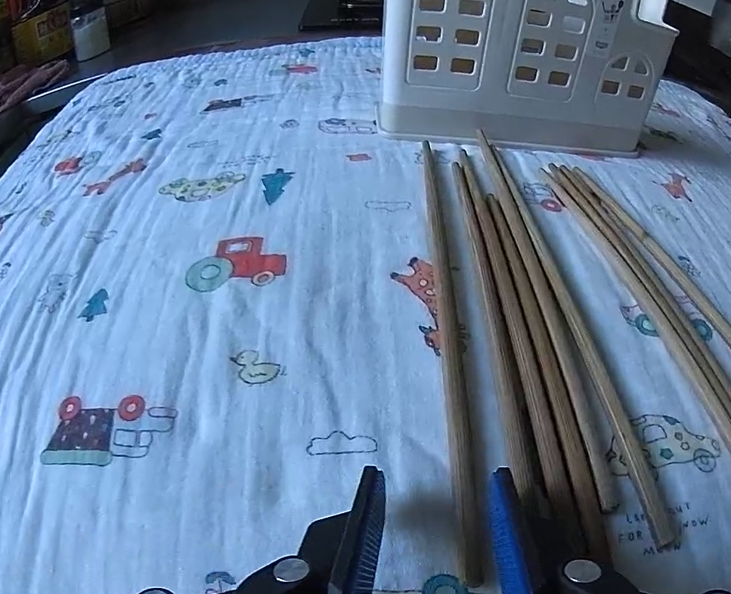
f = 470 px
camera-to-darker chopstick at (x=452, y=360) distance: 6.3 inches
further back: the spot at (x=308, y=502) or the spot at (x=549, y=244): the spot at (x=549, y=244)
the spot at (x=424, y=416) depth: 5.9 inches
